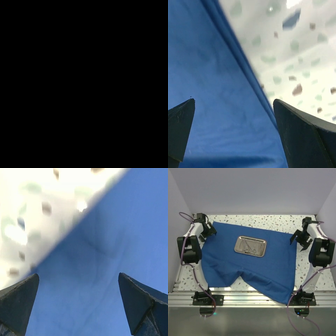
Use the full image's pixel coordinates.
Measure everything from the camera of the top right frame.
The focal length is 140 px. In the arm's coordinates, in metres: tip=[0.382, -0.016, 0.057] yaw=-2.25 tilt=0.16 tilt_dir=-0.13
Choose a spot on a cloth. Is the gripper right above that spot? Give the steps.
Cloth: at (173, 52)
Where the gripper would land: (237, 76)
Offset right in the image ≈ -0.075 m
Offset up in the image ≈ 0.033 m
Image right, in the arm's axes = (cos(yaw), sin(yaw)) = (cos(-2.25), sin(-2.25)) = (-0.628, -0.778)
Image up, in the arm's axes = (-sin(yaw), cos(yaw)) = (0.778, -0.628)
Move = offset right · image right + offset up · image up = -0.075 · (-0.628, -0.778) + 0.033 · (0.778, -0.628) = (0.073, 0.038) m
Target = tip + move = (0.382, -0.016) + (0.073, 0.038) = (0.455, 0.022) m
Distance to move = √(0.073² + 0.038²) = 0.082 m
Lined up (within 0.02 m)? 0.082 ≥ 0.02, so no
